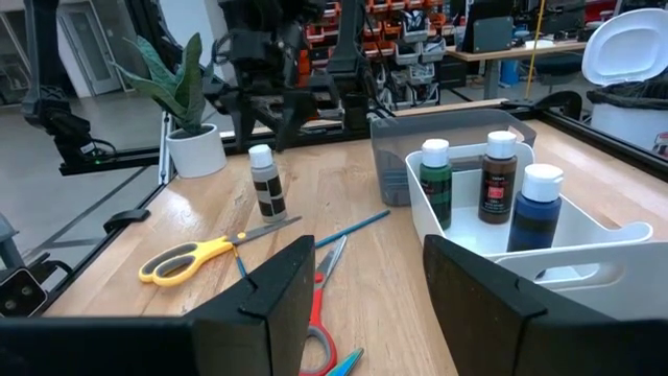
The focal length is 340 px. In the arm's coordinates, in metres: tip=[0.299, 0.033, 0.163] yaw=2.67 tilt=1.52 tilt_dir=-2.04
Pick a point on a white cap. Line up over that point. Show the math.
White cap: pixel (544, 175)
Spot straight below the gripper: below the picture
Offset right in the picture ≈ 0.151 m
Offset up in the picture ≈ 0.155 m
Picture right, in the arm's axes = (cos(yaw), sin(yaw)) = (cos(2.67), sin(2.67)) = (-0.891, 0.454)
Picture up, in the arm's axes = (-sin(yaw), cos(yaw)) = (-0.454, -0.891)
Move = offset right · picture right + offset up · picture up = 0.151 · (-0.891, 0.454) + 0.155 · (-0.454, -0.891) = (-0.205, -0.070) m
Target = tip + move = (0.299, 0.033) + (-0.205, -0.070) = (0.094, -0.037) m
Distance to move = √((-0.205)² + (-0.070)²) = 0.217 m
Already lined up (within 0.02 m)? 0.217 ≥ 0.02, so no
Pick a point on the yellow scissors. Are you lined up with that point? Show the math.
Yellow scissors: pixel (172, 266)
Spot straight below the gripper: below the picture
Offset right in the picture ≈ -0.216 m
Offset up in the picture ≈ 0.222 m
Picture right, in the arm's axes = (cos(yaw), sin(yaw)) = (cos(2.67), sin(2.67)) = (-0.891, 0.454)
Picture up, in the arm's axes = (-sin(yaw), cos(yaw)) = (-0.454, -0.891)
Move = offset right · picture right + offset up · picture up = -0.216 · (-0.891, 0.454) + 0.222 · (-0.454, -0.891) = (0.092, -0.296) m
Target = tip + move = (0.299, 0.033) + (0.092, -0.296) = (0.391, -0.263) m
Distance to move = √(0.092² + (-0.296)²) = 0.310 m
Lined up (within 0.02 m)? 0.310 ≥ 0.02, so no
